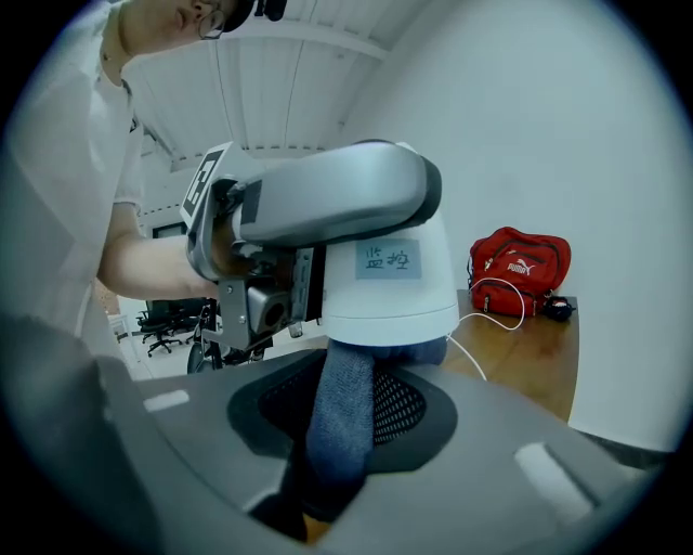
[request] Pixel <284, 319> vs the small white label at <390, 258>, which is nearer the lens?
[reply] The small white label at <390, 258>.
[request] Pixel <458, 249> vs pixel <376, 245>, which is nearer the lens?
[reply] Pixel <376, 245>.
[request] Measure pixel <209, 202> to the small white label at <390, 258>, straight line.
[reply] 5.0 inches.
[request] Can you estimate how far pixel <324, 237> is from pixel <412, 252>?
[reply] 1.7 inches.
[request] What's the z-distance of pixel <387, 294> from the camera?
[reply] 3.2 inches.
[request] Pixel <376, 245> and pixel <284, 319>: distance?
[reply] 3.9 inches.
[request] Tell me the distance from the viewpoint to pixel <412, 252>.
[reply] 2.8 inches.
[request] What's the depth to pixel <324, 237>?
[reply] 3.2 inches.
